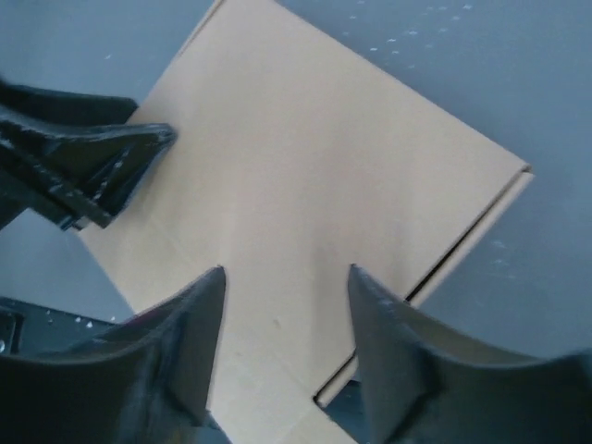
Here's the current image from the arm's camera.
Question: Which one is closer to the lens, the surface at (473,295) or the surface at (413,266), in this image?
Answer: The surface at (413,266) is closest.

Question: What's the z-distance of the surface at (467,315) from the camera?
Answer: The surface at (467,315) sits about 25.6 cm away.

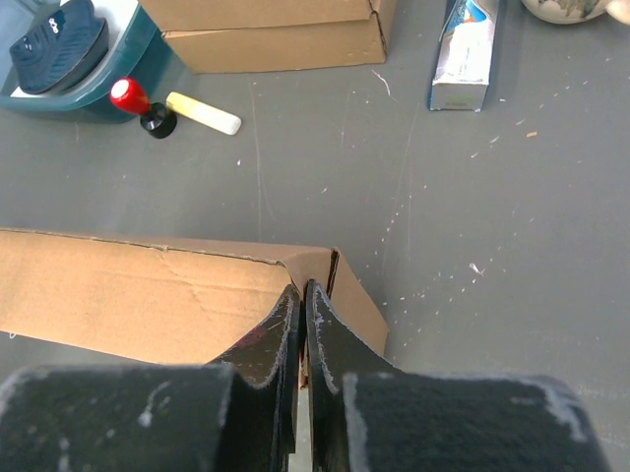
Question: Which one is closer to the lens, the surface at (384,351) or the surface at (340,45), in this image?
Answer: The surface at (384,351) is closest.

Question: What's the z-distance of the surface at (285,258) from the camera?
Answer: The surface at (285,258) sits about 14.4 cm away.

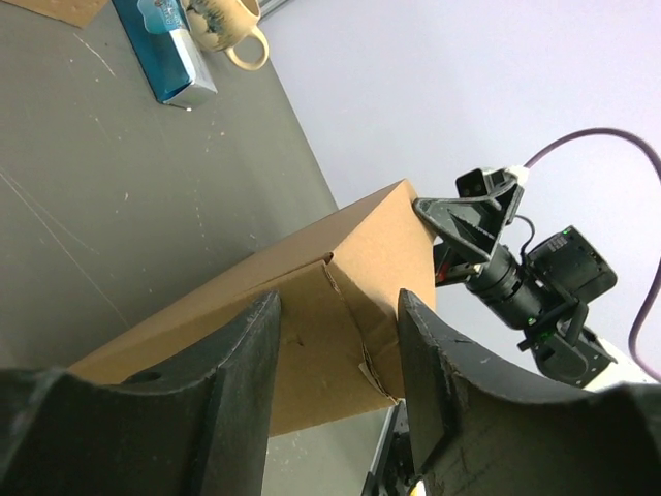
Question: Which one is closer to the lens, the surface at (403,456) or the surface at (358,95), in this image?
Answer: The surface at (403,456) is closest.

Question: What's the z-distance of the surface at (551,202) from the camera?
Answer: The surface at (551,202) sits about 70.2 cm away.

